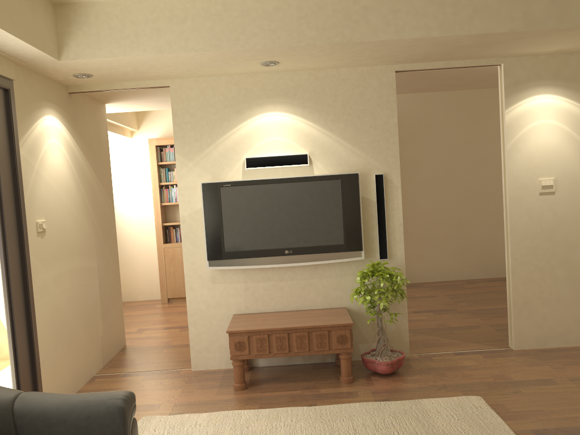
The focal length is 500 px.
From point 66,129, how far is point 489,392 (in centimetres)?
401

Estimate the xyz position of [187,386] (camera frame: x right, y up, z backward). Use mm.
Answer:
(-852, -1404, -4185)

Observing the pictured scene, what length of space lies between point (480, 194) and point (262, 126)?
458 cm

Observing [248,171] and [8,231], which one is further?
[248,171]

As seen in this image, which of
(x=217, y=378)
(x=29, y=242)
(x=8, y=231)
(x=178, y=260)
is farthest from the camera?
(x=178, y=260)

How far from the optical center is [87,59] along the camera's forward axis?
11.8 ft

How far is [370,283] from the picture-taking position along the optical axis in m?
4.49

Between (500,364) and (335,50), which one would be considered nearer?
(335,50)

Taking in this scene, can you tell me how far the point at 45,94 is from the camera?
3981mm

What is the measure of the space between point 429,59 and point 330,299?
2.25 m

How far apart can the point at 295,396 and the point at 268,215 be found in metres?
1.49

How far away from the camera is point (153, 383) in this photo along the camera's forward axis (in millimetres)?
4287

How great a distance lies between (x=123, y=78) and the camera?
4236mm

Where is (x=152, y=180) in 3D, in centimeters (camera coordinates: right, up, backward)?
(-201, 54, -737)

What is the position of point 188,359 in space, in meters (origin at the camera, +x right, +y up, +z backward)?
(-0.98, -1.37, -4.86)

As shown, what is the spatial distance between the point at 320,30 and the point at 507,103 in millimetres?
1902

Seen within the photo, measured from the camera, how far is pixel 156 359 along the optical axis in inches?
194

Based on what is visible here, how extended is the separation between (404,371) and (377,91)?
7.88 ft

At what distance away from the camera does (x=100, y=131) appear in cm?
513

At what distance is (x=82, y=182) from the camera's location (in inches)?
181

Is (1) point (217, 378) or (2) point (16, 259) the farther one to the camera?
(1) point (217, 378)

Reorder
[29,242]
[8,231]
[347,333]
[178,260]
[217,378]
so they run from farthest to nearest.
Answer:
1. [178,260]
2. [217,378]
3. [347,333]
4. [29,242]
5. [8,231]

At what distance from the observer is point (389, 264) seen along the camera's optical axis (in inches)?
176
